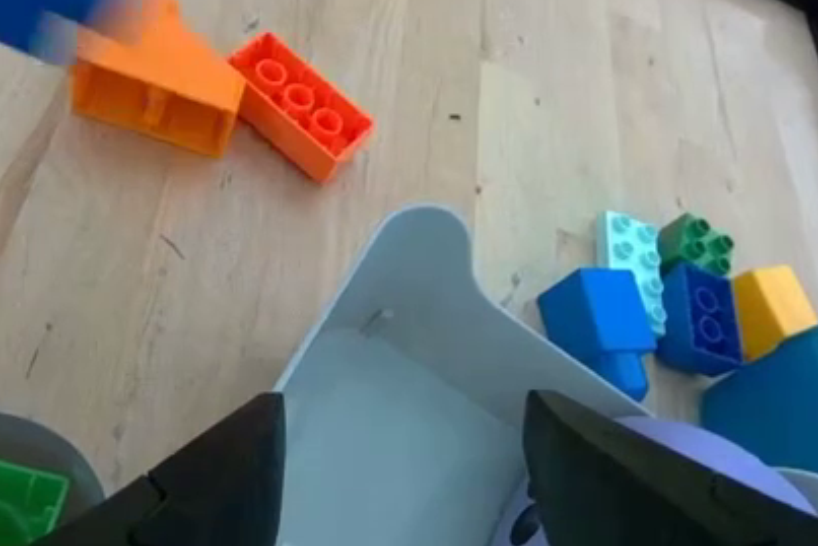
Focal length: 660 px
Compared with panning right, does panning the camera left carry more or less chance of the blue brick at 699,348 blocking the middle of the view?
less
Would an arrow drawn from the gripper pointing away from the blue brick at 699,348 aim to the left or right?
left
